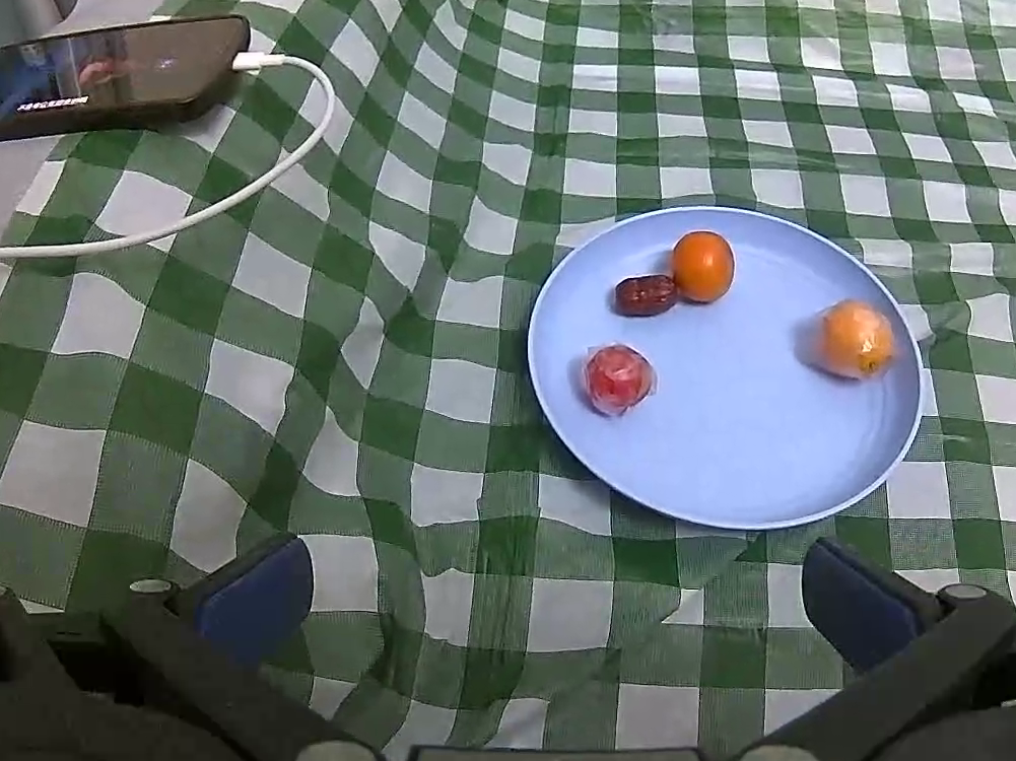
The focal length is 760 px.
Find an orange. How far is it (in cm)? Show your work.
Position in the image: (699, 265)
Edge pixels: (702, 231), (702, 302)
Apparent size = 302 - 231 = 71 px
True size ≈ 3.7 cm
Depth = focal length * true size / apparent size = 760 * 3.7 / 71 = 39.6 cm
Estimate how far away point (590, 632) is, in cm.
28.7
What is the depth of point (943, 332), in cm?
38.3
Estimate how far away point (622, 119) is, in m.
0.504
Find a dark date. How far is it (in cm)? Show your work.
Position in the image: (637, 297)
Edge pixels: (614, 298), (676, 293)
Apparent size = sqrt((676 - 614)^2 + (298 - 293)^2) = 62 px
True size ≈ 3.2 cm
Depth = focal length * true size / apparent size = 760 * 3.2 / 62 = 39.2 cm
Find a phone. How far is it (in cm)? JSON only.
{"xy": [158, 72], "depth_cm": 27.6}
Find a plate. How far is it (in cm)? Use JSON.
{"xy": [745, 434], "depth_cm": 35.3}
